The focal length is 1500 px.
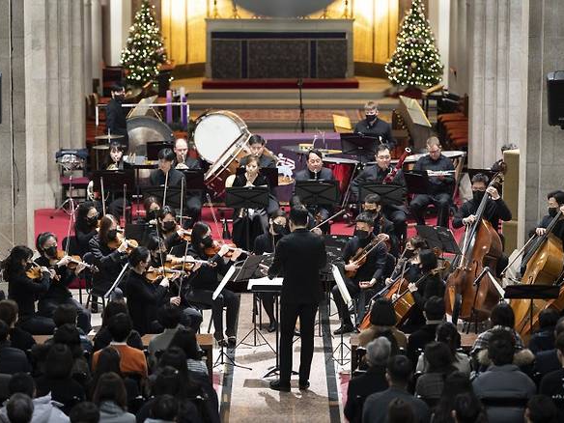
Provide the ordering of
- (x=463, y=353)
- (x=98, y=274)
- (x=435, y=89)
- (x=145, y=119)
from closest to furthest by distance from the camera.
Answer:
1. (x=463, y=353)
2. (x=98, y=274)
3. (x=145, y=119)
4. (x=435, y=89)

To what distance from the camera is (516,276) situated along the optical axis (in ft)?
52.5

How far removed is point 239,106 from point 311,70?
8.65 ft

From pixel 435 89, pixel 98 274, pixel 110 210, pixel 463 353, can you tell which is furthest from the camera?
pixel 435 89

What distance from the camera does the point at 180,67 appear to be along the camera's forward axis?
33.3 m

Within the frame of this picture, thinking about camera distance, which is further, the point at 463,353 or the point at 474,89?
the point at 474,89

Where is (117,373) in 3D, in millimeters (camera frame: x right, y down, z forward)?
(-1137, 1117, 10369)

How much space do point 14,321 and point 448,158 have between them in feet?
28.7

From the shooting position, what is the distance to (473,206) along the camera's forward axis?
53.7 ft

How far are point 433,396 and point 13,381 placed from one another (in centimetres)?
282

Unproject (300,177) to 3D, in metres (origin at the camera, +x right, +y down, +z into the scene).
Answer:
(0.23, -0.41, 18.11)

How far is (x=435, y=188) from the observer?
1879cm

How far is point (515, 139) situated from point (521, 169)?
5876mm

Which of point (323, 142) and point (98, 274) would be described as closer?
point (98, 274)

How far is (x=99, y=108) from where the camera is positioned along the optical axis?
90.6ft

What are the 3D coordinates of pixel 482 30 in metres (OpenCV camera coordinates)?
(3.08, -2.78, 23.11)

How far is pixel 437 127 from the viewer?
27.5 metres

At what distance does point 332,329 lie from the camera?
51.1 feet

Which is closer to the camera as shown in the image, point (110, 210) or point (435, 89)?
point (110, 210)

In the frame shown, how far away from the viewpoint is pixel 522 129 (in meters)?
16.6

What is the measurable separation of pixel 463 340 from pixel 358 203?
6.08 m

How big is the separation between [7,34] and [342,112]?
1498cm

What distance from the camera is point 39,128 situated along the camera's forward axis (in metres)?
21.4
